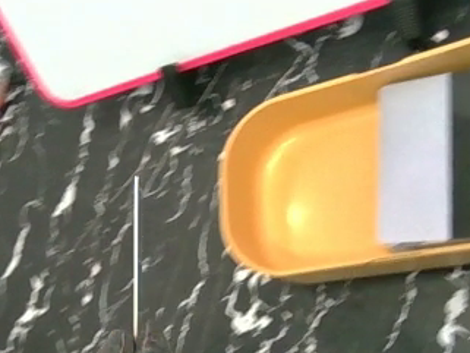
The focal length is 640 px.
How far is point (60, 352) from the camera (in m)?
0.480
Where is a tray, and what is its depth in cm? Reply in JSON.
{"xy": [297, 161], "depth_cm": 38.4}
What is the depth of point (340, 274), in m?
0.340
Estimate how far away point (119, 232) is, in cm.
46.6
